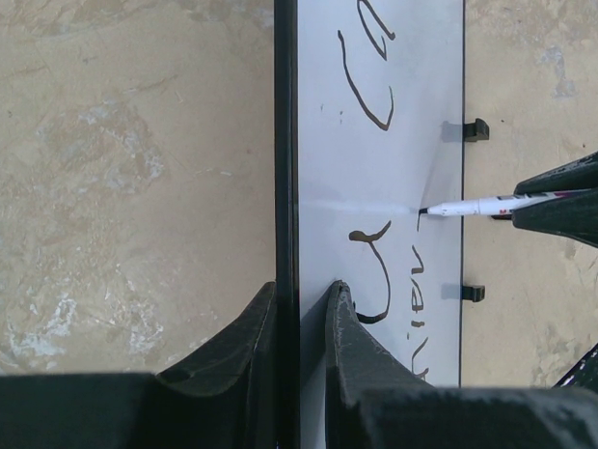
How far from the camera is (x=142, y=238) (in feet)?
1.135

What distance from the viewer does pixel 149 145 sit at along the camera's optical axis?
345mm

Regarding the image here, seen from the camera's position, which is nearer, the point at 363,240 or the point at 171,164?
the point at 363,240

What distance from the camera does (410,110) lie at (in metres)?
0.225

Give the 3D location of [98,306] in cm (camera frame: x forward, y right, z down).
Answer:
(34.2, -16.0, 6.6)

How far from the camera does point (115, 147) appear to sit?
341mm

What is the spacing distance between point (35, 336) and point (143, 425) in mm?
358

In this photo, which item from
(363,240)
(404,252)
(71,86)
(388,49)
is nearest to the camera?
(363,240)

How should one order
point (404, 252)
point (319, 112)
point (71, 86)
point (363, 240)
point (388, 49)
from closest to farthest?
point (319, 112)
point (363, 240)
point (388, 49)
point (404, 252)
point (71, 86)

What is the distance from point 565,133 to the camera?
41.1cm

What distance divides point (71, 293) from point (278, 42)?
0.298 metres

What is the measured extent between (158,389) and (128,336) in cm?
33.9

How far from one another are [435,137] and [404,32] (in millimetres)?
85

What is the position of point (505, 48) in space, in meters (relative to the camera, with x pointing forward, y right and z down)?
(0.397, 0.206, -0.175)

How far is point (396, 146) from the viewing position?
20.6 centimetres

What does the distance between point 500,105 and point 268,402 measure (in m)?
0.399

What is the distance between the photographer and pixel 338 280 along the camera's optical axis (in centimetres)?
14.5

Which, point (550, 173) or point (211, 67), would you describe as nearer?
point (550, 173)

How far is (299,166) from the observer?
12.4 centimetres

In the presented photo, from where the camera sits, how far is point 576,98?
41.2cm

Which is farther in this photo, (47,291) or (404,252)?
(47,291)

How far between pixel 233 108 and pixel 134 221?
124 mm

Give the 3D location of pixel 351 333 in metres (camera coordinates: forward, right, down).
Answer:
(0.097, 0.012, 0.026)
